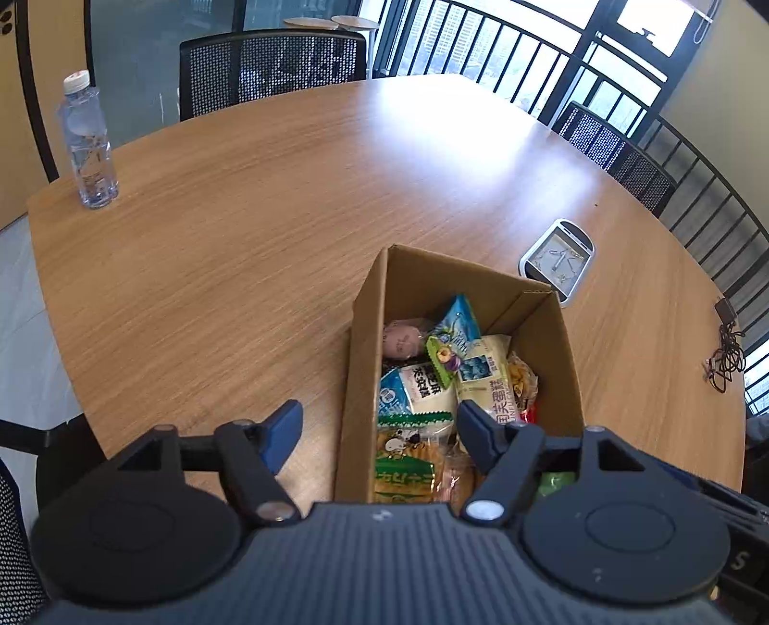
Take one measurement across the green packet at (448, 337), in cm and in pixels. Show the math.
Physical size ≈ 3.3 cm
Opposite edges: (433, 328), (467, 350)
Size in the image = sqrt((467 - 433)^2 + (350 - 328)^2) = 40 px
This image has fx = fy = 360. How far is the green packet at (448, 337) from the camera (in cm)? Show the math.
Depth = focal length * physical size / size in the image = 360 * 3.3 / 40 = 29.7 cm
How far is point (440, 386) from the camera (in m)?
0.281
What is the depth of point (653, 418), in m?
0.366
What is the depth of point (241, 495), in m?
0.064
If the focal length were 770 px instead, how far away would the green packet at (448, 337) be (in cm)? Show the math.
Depth = focal length * physical size / size in the image = 770 * 3.3 / 40 = 63.5 cm
